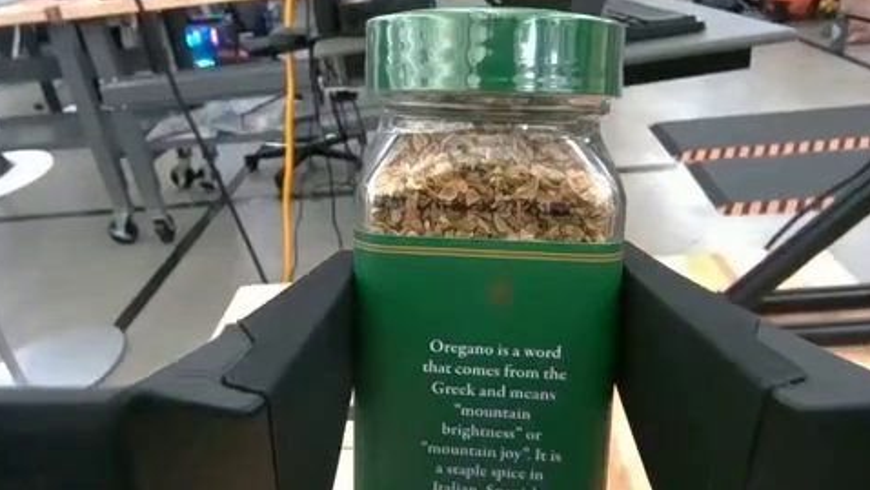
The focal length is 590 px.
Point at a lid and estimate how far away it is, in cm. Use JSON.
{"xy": [445, 50], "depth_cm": 8.5}
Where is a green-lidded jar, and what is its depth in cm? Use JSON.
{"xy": [488, 245], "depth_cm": 8.5}
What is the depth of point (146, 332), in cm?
195.1
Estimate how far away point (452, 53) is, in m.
0.085
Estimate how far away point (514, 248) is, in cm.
8.5
